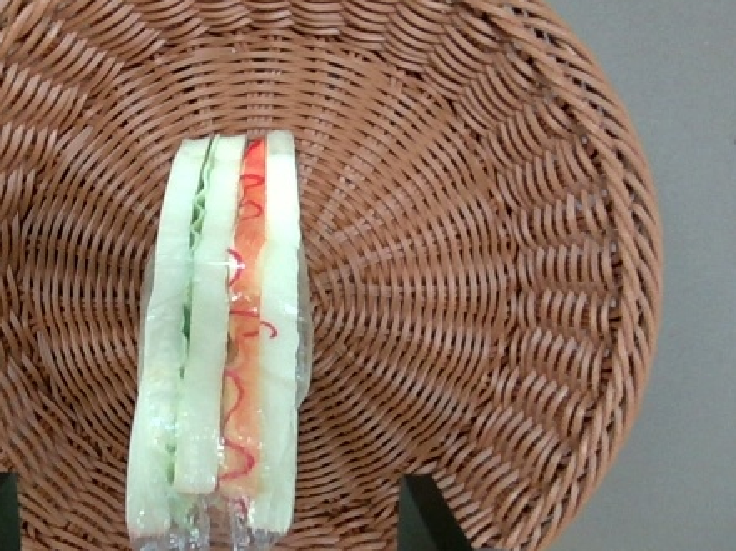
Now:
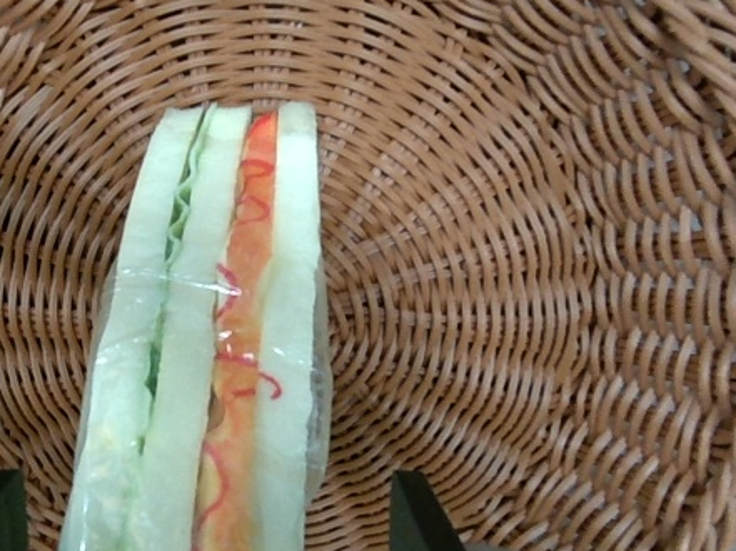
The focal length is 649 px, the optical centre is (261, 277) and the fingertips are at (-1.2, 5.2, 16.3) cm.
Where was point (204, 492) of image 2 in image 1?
[227, 400]
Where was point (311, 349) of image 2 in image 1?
[296, 304]
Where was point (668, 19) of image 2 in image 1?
[536, 61]
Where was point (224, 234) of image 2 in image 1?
[231, 227]
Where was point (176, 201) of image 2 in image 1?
[194, 206]
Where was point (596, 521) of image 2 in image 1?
[526, 440]
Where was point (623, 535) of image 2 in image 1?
[544, 447]
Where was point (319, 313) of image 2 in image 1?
[301, 279]
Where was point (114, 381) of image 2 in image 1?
[160, 329]
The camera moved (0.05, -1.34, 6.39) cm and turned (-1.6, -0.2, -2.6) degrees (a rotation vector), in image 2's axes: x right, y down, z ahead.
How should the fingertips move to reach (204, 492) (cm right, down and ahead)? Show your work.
Match in image 1: (227, 400)
Lens distortion: small
Corrected for the turn = (227, 400) rotated by (1.6, 0.2, 2.6) degrees = (224, 380)
Parallax in y = 380 - 492 = -112 px
Pixels from centre = 380 - 277 = 103 px
Depth = (focal length × move down - pixels from centre × move ahead) / parallax = (649 × (-1.34) - 103 × 6.39) / (-112) = (-869.66 - 658.17) / (-112) = -1527.83 / (-112) = 13.6 cm
Right of the camera = (x - centre x) × depth / focal length = (204 - 261) × 13.6 / 649 = -1.2 cm
Down from the camera = (y - centre y) × depth / focal length = (492 - 277) × 13.6 / 649 = 4.5 cm
From the fingertips = (right, down, depth) - fingertips = (-1.2, 4.5, 13.6) - (-1.2, 5.2, 16.3) = (0.0, -0.7, -2.7) cm
If I closed now, would that point be between the fingertips? maybe
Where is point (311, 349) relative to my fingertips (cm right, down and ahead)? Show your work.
Match in image 1: (296, 304)
Lens distortion: small
Corrected for the turn = (296, 304) rotated by (1.6, 0.2, 2.6) degrees = (297, 287)
Parallax in y = 287 - 349 = -62 px
Pixels from centre = 287 - 277 = 10 px
Depth = (focal length × move down - pixels from centre × move ahead) / parallax = (649 × (-1.34) - 10 × 6.39) / (-62) = (-869.66 - 63.9) / (-62) = -933.56 / (-62) = 15.1 cm
Right of the camera = (x - centre x) × depth / focal length = (311 - 261) × 15.1 / 649 = 1.2 cm
Down from the camera = (y - centre y) × depth / focal length = (349 - 277) × 15.1 / 649 = 1.7 cm
From the fingertips = (right, down, depth) - fingertips = (1.2, 1.7, 15.1) - (-1.2, 5.2, 16.3) = (2.4, -3.5, -1.2) cm
If I closed now, would that point be between the fingertips? no
